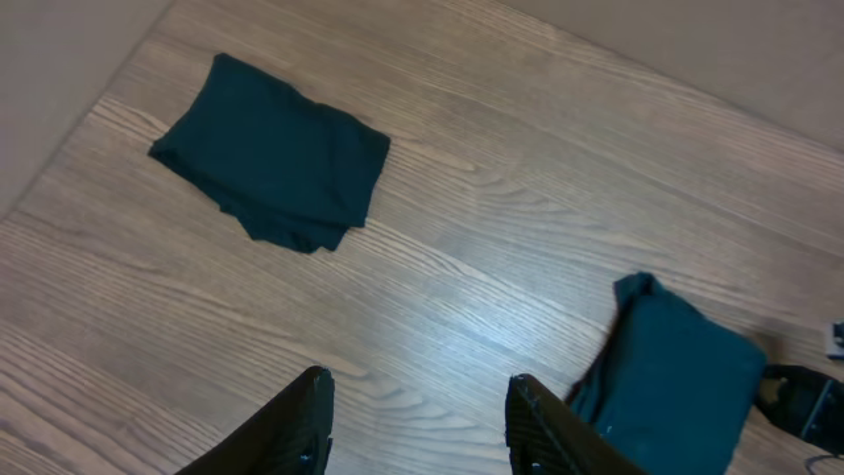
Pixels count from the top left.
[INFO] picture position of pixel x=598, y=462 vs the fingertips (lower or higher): lower
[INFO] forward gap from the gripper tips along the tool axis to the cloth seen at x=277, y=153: 399 millimeters
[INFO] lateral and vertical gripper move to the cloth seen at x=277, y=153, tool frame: left by 163 millimeters, down by 53 millimeters
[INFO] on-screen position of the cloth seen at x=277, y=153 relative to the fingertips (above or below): above
